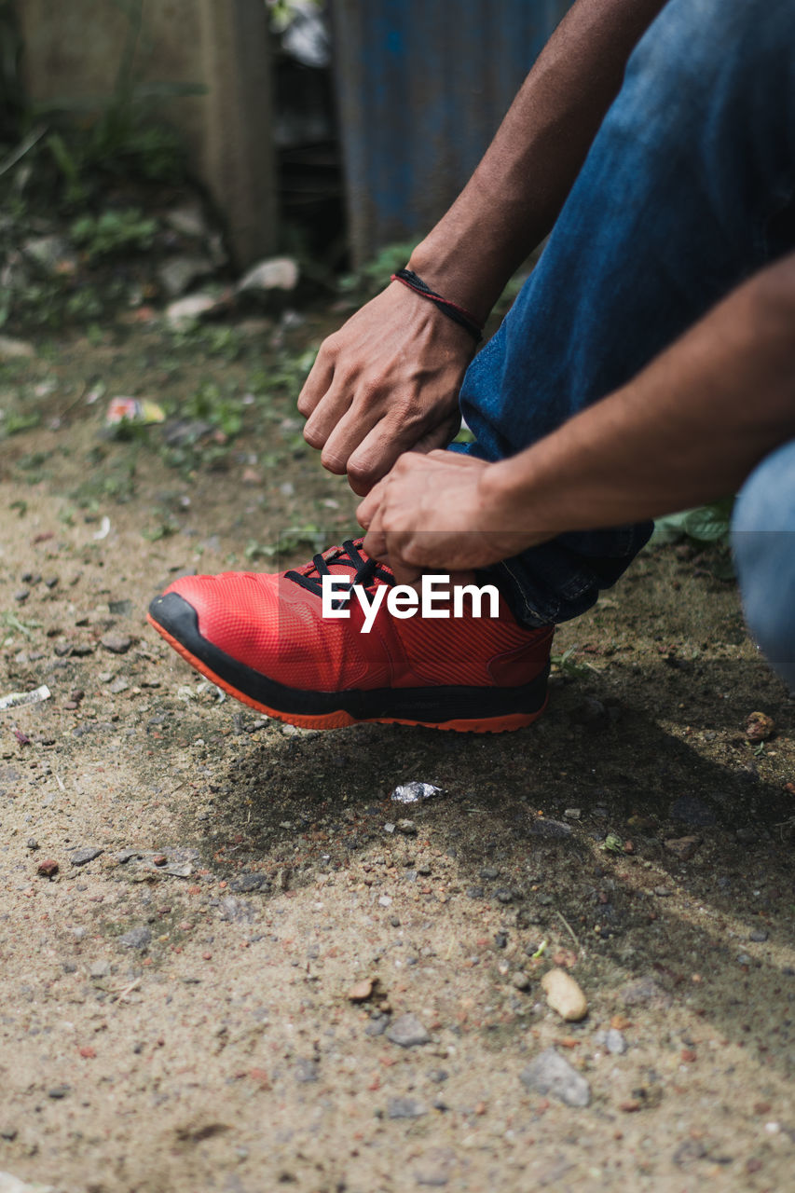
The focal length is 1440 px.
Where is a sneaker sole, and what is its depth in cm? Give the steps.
Position in the image: (351, 701)
Edge pixels: (147, 618), (530, 722)
Span in pixels = √((530 − 147)² + (722 − 618)²) = 397 px
Physical span ≈ 27.3 cm
Distance from the camera = focal length × physical span ÷ span in pixels = 1440 × 27.3 ÷ 397 = 99.0 cm
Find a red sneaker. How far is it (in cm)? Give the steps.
Position in the image: (347, 657)
Edge pixels: (149, 614), (543, 686)
Span in pixels = √((543 − 149)² + (686 − 614)²) = 401 px
Physical span ≈ 27.3 cm
Distance from the camera = focal length × physical span ÷ span in pixels = 1440 × 27.3 ÷ 401 = 98.0 cm
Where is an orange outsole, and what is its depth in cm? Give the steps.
Position in the image: (348, 717)
Edge pixels: (147, 621), (523, 728)
Span in pixels = √((523 − 147)² + (728 − 621)²) = 391 px
Physical span ≈ 27.6 cm
Distance from the camera = focal length × physical span ÷ span in pixels = 1440 × 27.6 ÷ 391 = 101.6 cm
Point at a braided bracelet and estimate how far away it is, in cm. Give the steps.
Position in the image: (441, 303)
Edge pixels: (398, 271), (481, 335)
Span in pixels = √((481 − 398)² + (335 − 271)²) = 105 px
Physical span ≈ 7.1 cm
Distance from the camera = focal length × physical span ÷ span in pixels = 1440 × 7.1 ÷ 105 = 97.4 cm
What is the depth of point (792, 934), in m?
0.854
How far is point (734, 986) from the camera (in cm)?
82.5
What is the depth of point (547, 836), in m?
0.932
